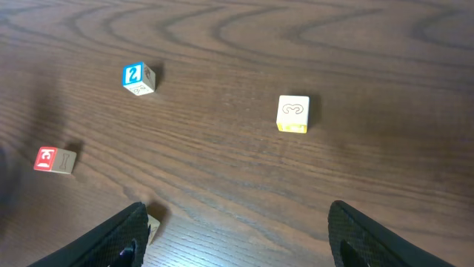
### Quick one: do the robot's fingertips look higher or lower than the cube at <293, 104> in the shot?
lower

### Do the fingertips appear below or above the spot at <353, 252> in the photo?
above

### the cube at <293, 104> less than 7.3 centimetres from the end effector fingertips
nope

